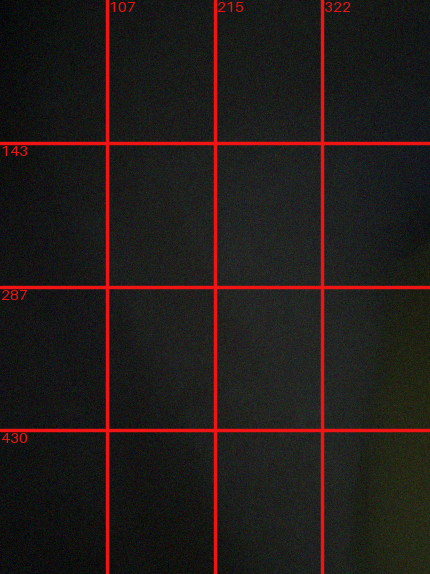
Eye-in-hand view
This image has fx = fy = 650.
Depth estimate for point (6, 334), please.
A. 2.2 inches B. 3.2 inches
B
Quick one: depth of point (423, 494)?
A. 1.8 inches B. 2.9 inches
B
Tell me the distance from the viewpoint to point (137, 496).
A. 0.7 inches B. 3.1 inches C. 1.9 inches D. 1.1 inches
B
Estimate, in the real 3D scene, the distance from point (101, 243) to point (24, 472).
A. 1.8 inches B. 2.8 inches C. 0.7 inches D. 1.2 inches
D
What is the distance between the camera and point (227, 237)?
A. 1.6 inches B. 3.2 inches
B
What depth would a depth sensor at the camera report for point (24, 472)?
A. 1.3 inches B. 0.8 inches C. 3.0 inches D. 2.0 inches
C
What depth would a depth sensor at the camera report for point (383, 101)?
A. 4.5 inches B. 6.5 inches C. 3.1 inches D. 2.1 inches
C
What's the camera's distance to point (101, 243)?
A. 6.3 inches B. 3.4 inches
B
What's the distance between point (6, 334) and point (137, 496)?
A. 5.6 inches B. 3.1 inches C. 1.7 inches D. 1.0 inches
D
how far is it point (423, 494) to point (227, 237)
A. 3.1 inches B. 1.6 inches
B
